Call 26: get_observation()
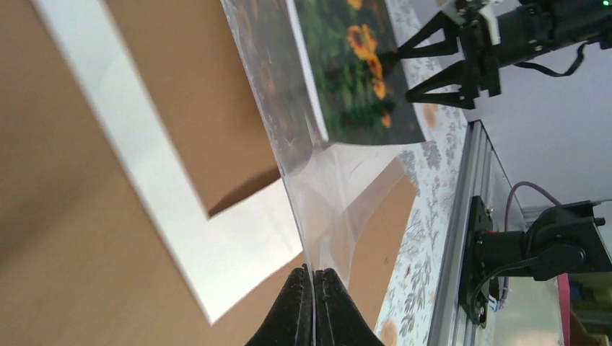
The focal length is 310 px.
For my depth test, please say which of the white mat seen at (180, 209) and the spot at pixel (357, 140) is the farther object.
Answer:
spot at pixel (357, 140)
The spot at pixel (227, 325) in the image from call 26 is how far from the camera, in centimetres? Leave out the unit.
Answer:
17.2
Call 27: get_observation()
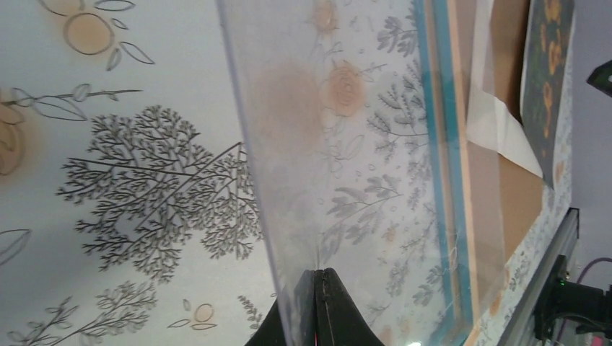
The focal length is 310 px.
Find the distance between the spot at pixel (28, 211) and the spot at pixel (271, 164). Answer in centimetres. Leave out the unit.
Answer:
8.2
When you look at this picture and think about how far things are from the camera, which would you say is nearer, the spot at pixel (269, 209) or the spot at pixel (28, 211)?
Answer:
spot at pixel (28, 211)
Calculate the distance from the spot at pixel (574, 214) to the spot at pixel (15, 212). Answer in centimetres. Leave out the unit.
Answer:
95.8
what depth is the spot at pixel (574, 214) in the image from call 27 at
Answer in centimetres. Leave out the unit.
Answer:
72.4
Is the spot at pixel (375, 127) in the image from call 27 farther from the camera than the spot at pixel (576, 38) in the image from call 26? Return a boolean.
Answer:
False
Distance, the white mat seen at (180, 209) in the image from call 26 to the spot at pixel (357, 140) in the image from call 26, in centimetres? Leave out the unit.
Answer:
18.8
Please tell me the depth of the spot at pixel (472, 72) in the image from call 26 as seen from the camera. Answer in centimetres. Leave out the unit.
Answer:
32.6
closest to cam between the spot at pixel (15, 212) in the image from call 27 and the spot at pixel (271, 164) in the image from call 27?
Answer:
spot at pixel (15, 212) in the image from call 27
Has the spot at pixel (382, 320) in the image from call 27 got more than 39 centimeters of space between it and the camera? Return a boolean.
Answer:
False
